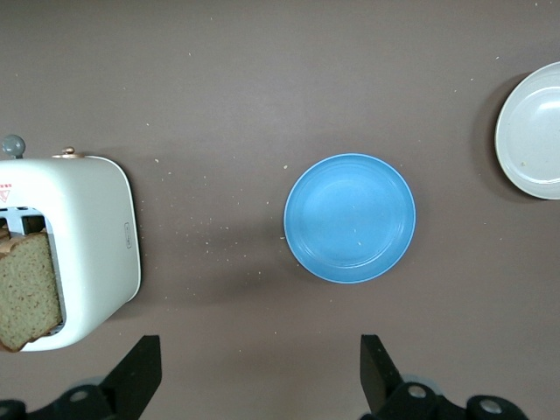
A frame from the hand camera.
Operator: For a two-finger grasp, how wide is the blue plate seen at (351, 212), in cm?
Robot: 19.8cm
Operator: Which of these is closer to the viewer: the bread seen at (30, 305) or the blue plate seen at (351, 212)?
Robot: the bread
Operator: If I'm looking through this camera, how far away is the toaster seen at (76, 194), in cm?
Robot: 37.9cm
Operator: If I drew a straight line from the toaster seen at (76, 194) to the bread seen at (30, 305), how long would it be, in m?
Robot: 0.125m
